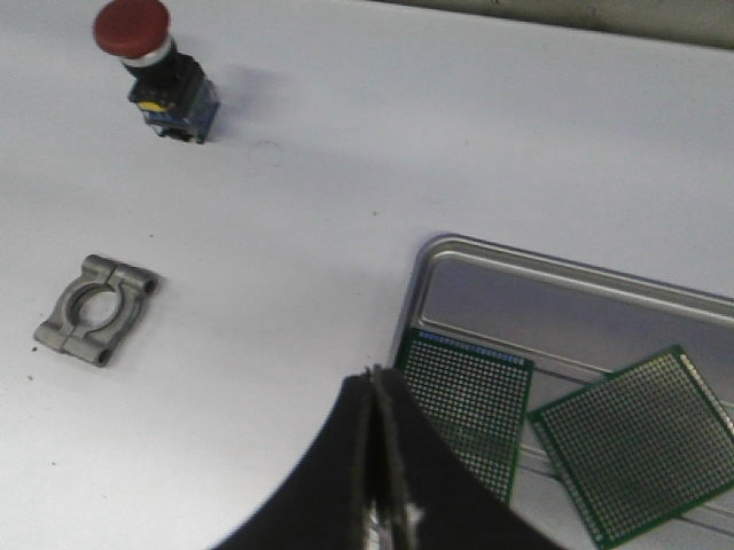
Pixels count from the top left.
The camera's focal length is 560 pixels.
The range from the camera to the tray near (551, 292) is 0.281m.
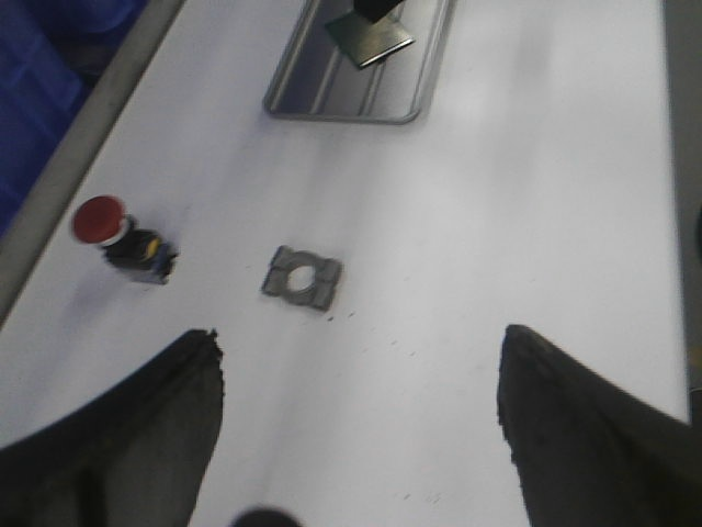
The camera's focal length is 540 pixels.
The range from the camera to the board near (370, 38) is 0.513m.
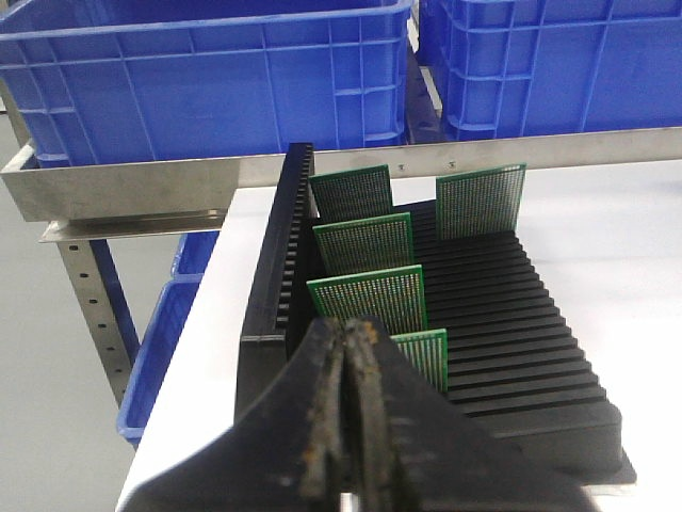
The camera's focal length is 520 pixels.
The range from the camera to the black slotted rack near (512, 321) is 0.323m.
